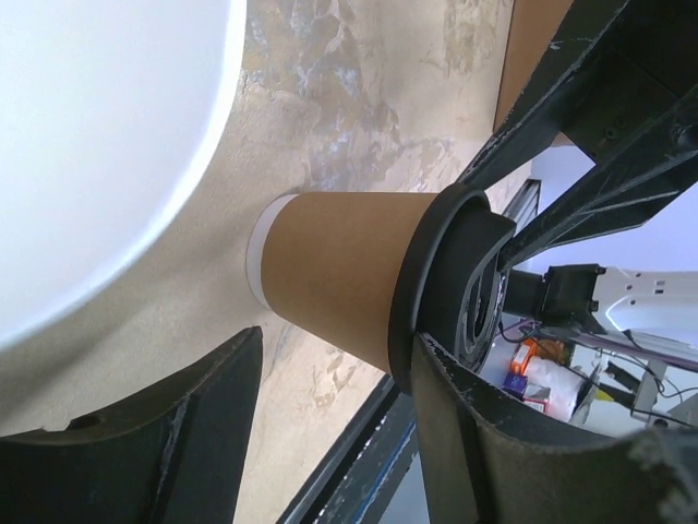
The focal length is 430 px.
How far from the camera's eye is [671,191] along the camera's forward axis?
17.5 cm

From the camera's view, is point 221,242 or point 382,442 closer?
point 221,242

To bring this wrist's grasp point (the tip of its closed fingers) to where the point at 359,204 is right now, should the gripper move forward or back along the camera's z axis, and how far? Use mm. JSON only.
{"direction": "forward", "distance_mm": 32}

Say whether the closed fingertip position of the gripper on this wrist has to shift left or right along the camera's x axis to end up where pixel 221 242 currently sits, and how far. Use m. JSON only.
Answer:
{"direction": "left", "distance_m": 0.050}

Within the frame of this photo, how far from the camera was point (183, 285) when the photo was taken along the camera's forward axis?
0.565 ft

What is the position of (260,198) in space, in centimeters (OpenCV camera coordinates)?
(-4.5, -3.1, 19.8)

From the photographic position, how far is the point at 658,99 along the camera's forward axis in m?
0.169

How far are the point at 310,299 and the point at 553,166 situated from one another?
721mm

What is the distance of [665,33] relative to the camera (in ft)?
0.509

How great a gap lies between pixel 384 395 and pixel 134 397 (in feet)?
1.051

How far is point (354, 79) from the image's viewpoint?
241 millimetres

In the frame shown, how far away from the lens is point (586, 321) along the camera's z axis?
0.506 meters

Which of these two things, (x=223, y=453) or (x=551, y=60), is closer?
(x=223, y=453)

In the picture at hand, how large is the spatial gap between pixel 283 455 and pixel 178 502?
0.199m

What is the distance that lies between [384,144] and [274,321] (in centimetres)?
14.0

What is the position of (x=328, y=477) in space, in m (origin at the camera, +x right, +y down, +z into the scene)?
(-0.021, 0.162, 0.322)

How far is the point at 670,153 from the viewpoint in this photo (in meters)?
0.143

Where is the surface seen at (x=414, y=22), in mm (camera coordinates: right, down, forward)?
(40, -164, 284)

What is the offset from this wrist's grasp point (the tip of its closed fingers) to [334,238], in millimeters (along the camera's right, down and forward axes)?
(-1, -35, 23)

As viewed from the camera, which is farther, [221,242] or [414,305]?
[221,242]

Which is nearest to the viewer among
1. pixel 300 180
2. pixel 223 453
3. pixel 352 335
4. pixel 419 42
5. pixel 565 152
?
pixel 223 453

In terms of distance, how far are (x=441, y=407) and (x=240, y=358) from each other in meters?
0.056

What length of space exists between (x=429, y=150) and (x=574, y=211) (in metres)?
0.201

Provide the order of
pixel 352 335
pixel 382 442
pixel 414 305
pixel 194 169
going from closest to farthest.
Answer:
pixel 194 169 < pixel 414 305 < pixel 352 335 < pixel 382 442

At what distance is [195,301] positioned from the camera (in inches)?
7.06

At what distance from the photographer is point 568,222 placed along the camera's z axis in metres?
0.167

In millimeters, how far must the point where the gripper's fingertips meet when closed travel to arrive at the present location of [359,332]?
19
